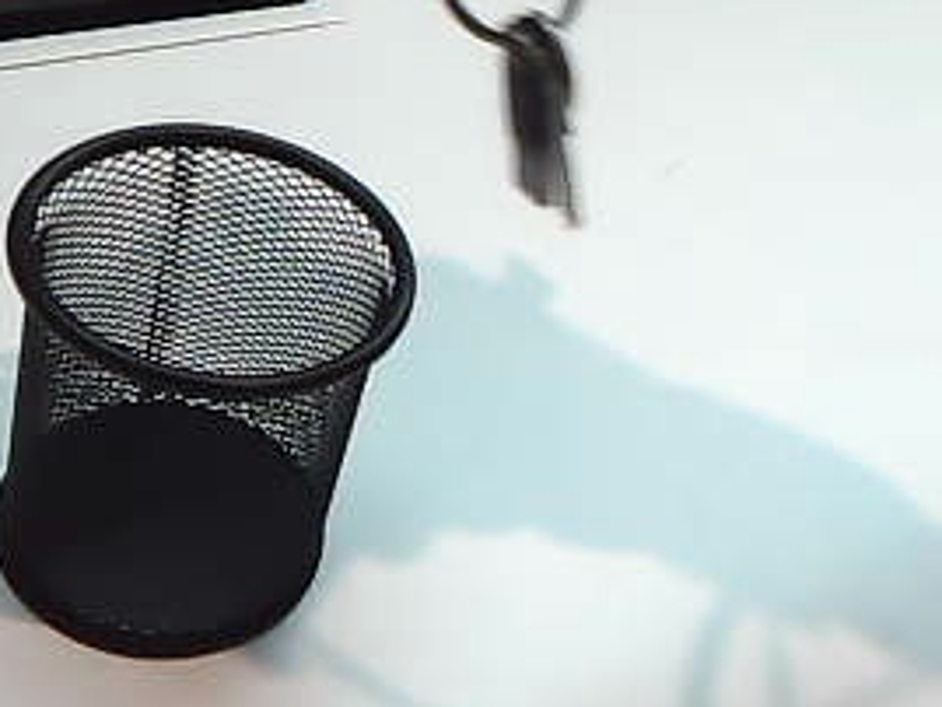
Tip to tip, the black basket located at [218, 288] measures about 5.0 inches.
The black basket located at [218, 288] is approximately 2.9 inches in width.
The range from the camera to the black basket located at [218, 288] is 16.0 inches.
